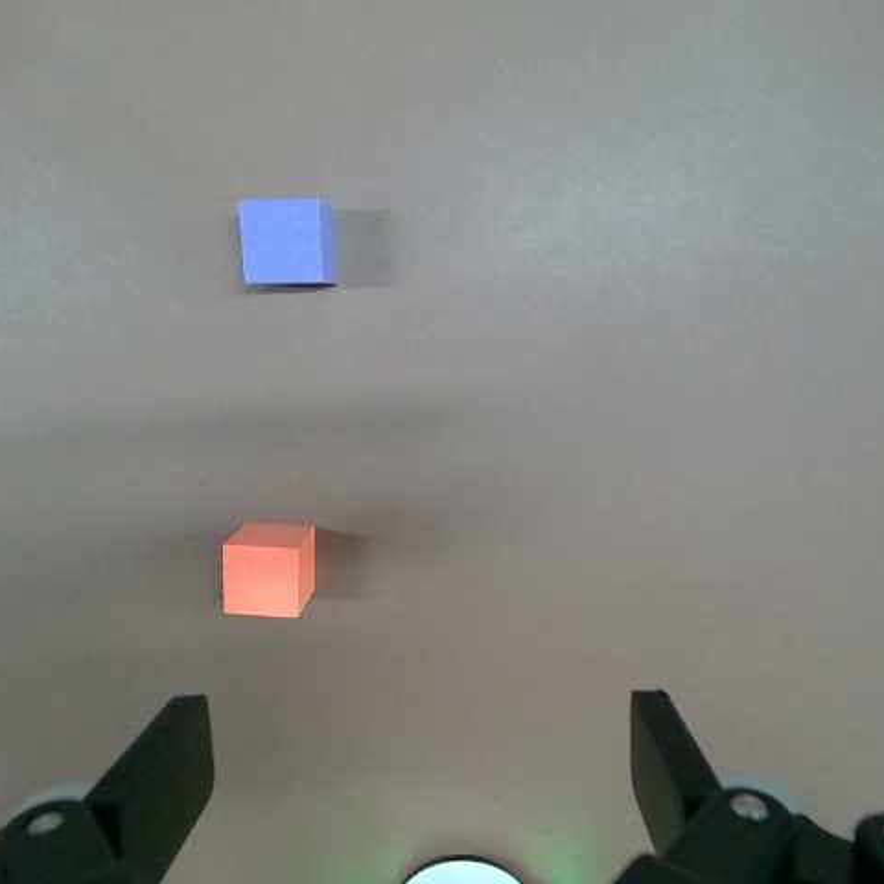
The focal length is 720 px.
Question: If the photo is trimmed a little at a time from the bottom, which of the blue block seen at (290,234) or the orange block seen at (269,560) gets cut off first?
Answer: the orange block

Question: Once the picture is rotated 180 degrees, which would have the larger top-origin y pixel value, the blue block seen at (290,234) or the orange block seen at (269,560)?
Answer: the blue block

